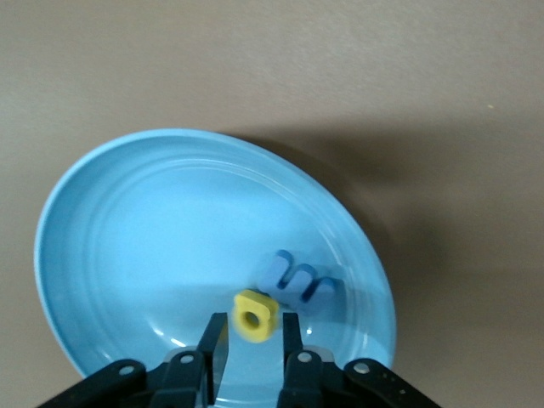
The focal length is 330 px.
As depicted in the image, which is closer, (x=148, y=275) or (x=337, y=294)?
(x=337, y=294)

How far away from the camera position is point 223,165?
15.9 cm

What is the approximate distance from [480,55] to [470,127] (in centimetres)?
2.9

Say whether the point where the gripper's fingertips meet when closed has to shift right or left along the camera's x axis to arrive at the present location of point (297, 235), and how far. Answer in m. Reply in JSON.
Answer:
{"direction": "right", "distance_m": 0.022}

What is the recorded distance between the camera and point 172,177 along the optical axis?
0.17 m

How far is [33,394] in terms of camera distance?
264 millimetres

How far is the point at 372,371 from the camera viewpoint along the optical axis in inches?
4.19

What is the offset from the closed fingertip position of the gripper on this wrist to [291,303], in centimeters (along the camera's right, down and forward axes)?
(1.9, -1.2, 0.9)

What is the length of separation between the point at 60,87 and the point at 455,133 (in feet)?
0.66

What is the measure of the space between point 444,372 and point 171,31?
0.23 meters

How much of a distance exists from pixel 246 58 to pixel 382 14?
0.06 meters

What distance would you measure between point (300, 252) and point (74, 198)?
0.398ft

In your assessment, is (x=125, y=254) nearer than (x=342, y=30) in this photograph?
No

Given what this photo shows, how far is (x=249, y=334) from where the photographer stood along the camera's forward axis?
162 mm

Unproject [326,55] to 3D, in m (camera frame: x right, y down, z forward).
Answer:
(0.023, -0.067, 0.145)

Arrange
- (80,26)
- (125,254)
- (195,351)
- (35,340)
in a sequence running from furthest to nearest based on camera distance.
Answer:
(35,340), (125,254), (80,26), (195,351)

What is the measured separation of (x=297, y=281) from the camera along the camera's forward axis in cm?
17.0

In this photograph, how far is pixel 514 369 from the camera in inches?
6.73

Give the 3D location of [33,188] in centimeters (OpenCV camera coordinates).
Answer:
(-14.8, -1.2, 20.1)

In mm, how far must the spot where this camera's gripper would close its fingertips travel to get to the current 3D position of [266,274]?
29

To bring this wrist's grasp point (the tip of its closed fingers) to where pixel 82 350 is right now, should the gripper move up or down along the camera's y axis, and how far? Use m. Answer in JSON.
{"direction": "down", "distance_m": 0.027}

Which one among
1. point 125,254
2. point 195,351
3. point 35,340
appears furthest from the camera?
point 35,340

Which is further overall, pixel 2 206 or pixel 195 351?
pixel 2 206

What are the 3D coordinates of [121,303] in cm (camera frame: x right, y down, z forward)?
(-9.6, 6.0, 20.4)

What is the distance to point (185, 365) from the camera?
0.11 m

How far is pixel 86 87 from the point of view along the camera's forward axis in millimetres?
173

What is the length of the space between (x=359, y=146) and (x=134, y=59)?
11.9cm
